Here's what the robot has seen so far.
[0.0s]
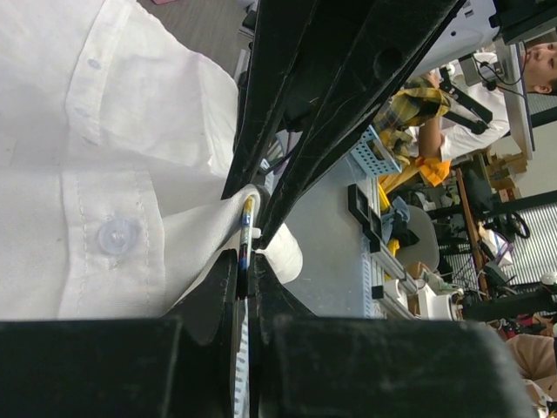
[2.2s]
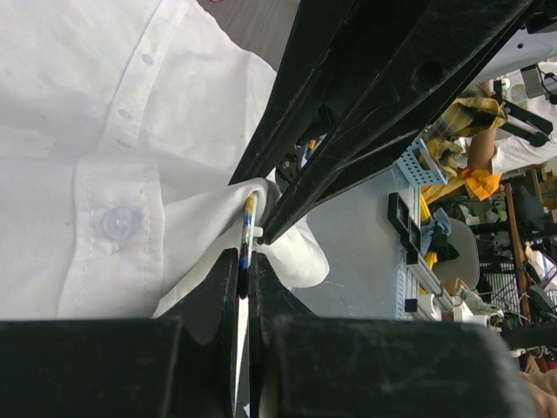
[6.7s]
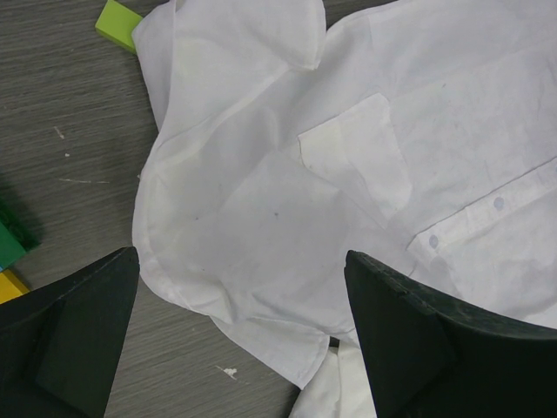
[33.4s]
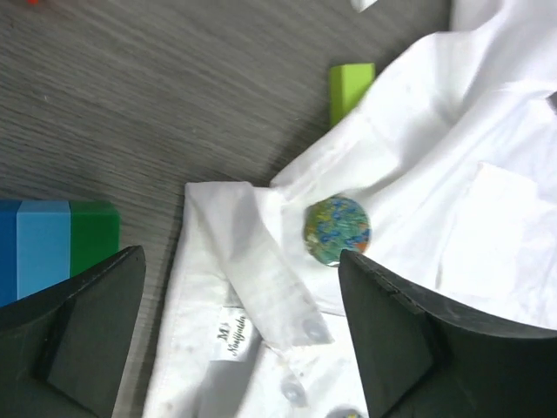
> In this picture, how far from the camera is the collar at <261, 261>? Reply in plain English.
The depth is 0.20 meters.
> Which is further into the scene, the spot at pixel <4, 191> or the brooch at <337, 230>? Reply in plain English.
I think the brooch at <337, 230>.
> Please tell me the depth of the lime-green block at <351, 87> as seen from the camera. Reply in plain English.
0.23 meters or so.
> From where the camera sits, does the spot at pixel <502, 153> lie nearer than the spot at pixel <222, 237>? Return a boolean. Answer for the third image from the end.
False
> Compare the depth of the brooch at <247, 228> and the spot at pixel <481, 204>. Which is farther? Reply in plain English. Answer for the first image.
The spot at pixel <481, 204> is the more distant one.
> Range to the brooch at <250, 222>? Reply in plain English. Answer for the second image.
Estimated at 0.14 meters.
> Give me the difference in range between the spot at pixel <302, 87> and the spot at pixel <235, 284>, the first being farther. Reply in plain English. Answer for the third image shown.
Roughly 0.07 meters.
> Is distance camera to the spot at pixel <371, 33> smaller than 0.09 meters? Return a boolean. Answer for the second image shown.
False
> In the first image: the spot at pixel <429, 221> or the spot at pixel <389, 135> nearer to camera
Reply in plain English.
the spot at pixel <389, 135>
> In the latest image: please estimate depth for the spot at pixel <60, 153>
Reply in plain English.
The spot at pixel <60, 153> sits about 0.16 meters away.
